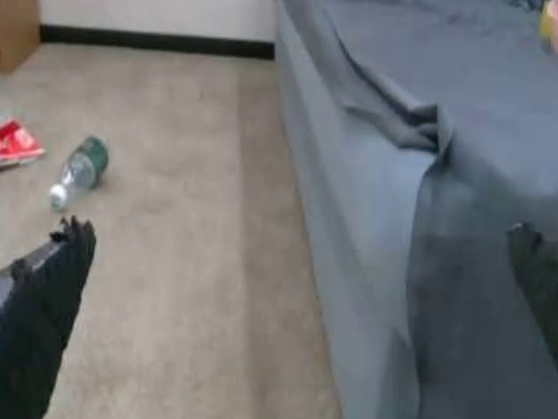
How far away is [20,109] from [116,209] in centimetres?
52.4

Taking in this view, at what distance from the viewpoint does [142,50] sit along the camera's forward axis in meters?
1.80

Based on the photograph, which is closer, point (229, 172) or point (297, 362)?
point (297, 362)

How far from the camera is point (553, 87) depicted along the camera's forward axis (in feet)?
1.89

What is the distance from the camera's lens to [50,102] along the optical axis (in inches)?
53.24

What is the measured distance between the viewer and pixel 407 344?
42.9 cm

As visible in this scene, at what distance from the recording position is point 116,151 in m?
1.16

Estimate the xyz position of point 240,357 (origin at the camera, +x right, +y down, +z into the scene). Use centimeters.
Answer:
(-5.4, 15.3, 69.3)

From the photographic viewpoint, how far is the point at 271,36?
1.86 m

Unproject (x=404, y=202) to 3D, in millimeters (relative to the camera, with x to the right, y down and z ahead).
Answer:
(96, -4, 401)

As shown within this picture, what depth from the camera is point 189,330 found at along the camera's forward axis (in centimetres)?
72.2

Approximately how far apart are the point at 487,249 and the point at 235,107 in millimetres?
1133

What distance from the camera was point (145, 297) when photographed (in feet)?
2.52

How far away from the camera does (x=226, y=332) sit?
731 mm

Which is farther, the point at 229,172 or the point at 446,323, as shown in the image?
the point at 229,172

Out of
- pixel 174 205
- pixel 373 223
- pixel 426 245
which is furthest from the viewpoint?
pixel 174 205

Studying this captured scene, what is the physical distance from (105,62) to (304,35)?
100.0cm

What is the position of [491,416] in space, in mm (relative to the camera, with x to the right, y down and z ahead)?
(174, 128, 420)

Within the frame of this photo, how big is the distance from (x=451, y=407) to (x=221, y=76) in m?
1.36

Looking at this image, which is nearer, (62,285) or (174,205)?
(62,285)

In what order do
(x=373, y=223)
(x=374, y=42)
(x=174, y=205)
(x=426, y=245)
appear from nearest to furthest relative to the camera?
(x=426, y=245) → (x=373, y=223) → (x=374, y=42) → (x=174, y=205)

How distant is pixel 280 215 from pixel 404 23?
1.190 ft

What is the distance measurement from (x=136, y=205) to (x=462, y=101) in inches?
26.51
